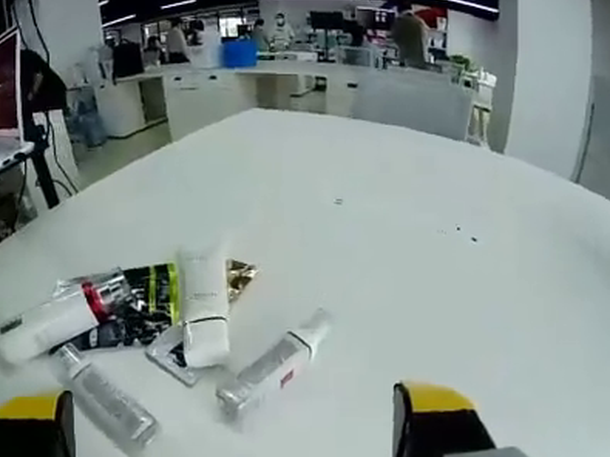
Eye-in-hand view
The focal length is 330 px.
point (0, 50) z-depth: 342 millimeters
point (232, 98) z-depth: 2492 millimeters
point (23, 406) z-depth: 58 millimeters
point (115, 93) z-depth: 2890 millimeters
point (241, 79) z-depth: 2486 millimeters
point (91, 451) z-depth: 168 millimeters
